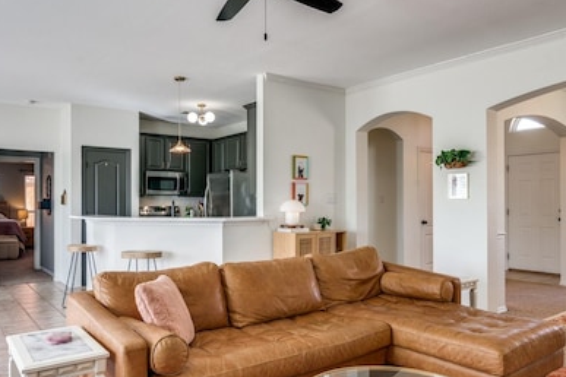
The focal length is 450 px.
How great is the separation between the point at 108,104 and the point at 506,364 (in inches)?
251

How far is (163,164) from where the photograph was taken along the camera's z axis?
7976 millimetres

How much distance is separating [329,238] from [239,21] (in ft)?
9.50

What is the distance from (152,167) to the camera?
308 inches

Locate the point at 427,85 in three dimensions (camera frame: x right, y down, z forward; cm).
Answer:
(168, -120, 526)

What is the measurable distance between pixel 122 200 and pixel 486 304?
5.49 metres

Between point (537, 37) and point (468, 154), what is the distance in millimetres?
1252

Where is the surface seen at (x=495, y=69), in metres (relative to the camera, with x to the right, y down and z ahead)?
(2.15, -1.21, 4.63)

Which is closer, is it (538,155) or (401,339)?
(401,339)

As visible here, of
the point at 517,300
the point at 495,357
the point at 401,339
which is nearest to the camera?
the point at 495,357

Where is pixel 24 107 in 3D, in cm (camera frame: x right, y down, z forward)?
(-403, -126, 691)

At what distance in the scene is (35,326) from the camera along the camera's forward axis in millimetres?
4559

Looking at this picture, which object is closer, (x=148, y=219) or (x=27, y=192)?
(x=148, y=219)

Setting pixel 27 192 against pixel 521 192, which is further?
pixel 27 192

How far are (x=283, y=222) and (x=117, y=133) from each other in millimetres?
3451

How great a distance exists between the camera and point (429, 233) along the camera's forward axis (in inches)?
288

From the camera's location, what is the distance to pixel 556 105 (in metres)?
6.39

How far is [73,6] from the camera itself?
3416mm

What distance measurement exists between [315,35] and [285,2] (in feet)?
2.58

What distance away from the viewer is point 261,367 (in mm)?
2323

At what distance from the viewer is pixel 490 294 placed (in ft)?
15.5

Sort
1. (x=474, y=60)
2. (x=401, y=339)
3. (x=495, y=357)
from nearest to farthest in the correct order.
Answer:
(x=495, y=357) → (x=401, y=339) → (x=474, y=60)

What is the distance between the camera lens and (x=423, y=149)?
24.0ft
